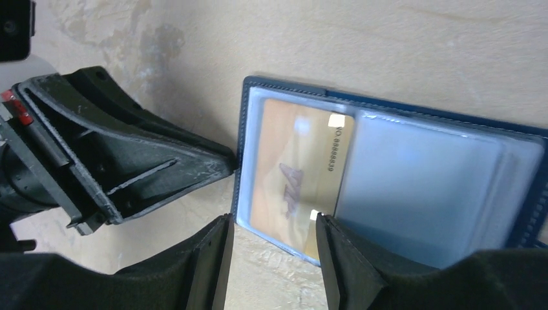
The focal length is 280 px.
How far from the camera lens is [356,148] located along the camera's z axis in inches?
5.84

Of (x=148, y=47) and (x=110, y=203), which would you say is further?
(x=148, y=47)

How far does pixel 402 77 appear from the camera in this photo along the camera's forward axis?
5.19 inches

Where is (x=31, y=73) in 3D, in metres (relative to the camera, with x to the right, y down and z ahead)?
(-0.162, -0.056, 0.182)

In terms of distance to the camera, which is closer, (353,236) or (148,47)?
(353,236)

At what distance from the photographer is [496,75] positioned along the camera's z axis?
0.11 metres

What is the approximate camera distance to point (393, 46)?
0.434 feet

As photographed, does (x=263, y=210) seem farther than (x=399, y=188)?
Yes

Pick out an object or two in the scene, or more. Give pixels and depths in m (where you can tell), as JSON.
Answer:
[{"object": "clear sleeve", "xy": [420, 181]}, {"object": "orange card", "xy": [291, 162], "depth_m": 0.165}]

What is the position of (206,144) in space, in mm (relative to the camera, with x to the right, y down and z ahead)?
(-50, -10, 192)

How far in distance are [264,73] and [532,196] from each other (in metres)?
0.15

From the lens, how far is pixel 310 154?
0.16 metres

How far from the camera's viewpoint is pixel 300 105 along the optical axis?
0.512ft

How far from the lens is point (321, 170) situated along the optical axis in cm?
16.0

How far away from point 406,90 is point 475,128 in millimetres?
33

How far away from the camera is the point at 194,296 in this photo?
0.250 feet

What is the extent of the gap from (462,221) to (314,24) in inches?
4.86

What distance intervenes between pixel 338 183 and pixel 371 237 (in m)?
0.03
